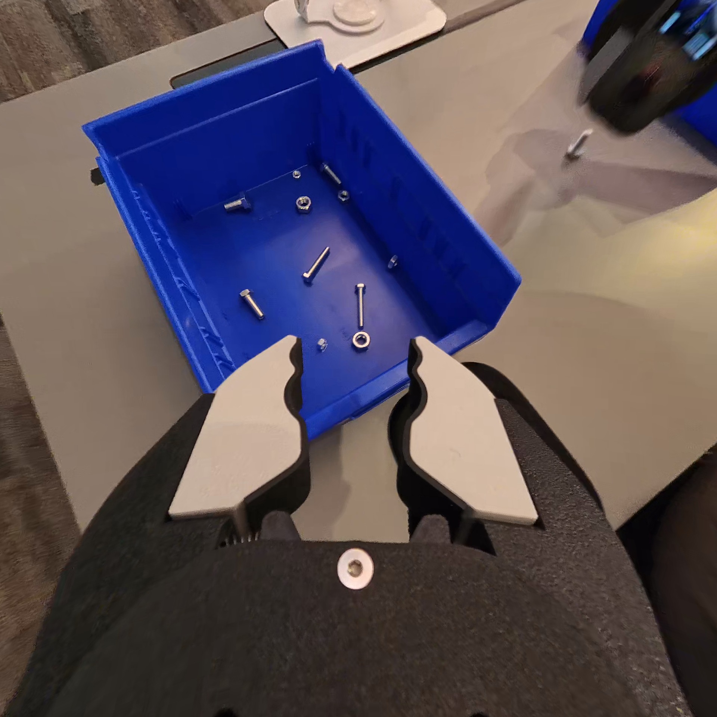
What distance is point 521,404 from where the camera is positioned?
26.6 cm

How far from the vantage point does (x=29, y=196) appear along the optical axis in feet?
1.103

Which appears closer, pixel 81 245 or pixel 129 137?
pixel 129 137

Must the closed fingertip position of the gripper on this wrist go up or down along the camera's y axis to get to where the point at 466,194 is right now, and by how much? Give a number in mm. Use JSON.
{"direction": "up", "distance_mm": 183}

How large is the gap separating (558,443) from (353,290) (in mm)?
234

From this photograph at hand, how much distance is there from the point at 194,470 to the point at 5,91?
2390mm

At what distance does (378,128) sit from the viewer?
9.91 inches

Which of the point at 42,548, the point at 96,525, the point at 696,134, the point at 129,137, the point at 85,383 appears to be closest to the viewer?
the point at 96,525

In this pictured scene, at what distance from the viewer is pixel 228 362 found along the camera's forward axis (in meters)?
0.230

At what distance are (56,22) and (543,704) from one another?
2.734m

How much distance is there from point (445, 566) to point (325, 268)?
30.1 centimetres

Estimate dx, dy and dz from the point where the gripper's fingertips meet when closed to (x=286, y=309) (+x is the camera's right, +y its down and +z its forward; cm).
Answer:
(-7.2, -4.2, 16.0)

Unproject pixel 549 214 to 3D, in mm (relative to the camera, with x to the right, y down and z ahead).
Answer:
(218, -164, 344)

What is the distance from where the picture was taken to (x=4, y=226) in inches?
12.80

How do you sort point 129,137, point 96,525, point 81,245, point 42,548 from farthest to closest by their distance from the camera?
point 42,548, point 81,245, point 129,137, point 96,525

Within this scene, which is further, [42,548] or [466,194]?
[42,548]

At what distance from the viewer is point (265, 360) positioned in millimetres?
108

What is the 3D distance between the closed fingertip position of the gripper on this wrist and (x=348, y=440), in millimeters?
151

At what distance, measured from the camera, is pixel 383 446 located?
0.270 meters

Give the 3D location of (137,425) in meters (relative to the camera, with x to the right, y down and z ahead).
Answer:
(-0.199, 0.060, 0.271)

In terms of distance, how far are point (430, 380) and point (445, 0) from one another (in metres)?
0.651

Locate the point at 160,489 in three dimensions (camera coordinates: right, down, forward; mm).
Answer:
(-43, 28, 65)

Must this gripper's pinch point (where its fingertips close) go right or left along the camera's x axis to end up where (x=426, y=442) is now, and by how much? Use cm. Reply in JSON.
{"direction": "right", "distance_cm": 1.8}

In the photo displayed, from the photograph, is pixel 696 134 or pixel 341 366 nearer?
pixel 341 366

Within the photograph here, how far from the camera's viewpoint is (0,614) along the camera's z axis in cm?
87.7

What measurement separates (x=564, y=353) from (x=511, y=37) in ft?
1.540

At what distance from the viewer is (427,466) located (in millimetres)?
71
